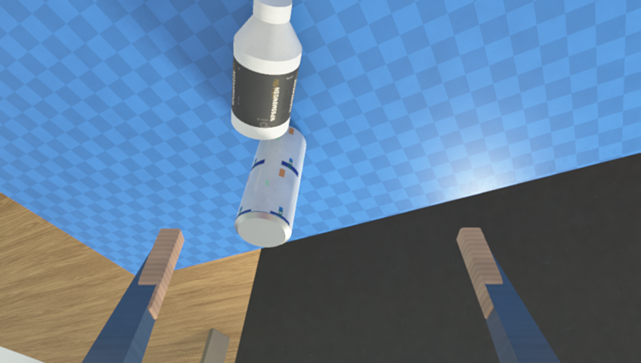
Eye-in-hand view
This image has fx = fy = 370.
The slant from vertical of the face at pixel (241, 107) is 58 degrees.
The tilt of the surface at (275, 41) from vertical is 50 degrees.
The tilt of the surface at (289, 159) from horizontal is 90 degrees.
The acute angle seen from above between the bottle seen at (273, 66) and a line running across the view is 78 degrees.
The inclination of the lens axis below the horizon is 44 degrees.
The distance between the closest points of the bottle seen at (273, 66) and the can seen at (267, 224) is 0.7 inches.
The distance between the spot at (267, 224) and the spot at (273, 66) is 5.3 inches.
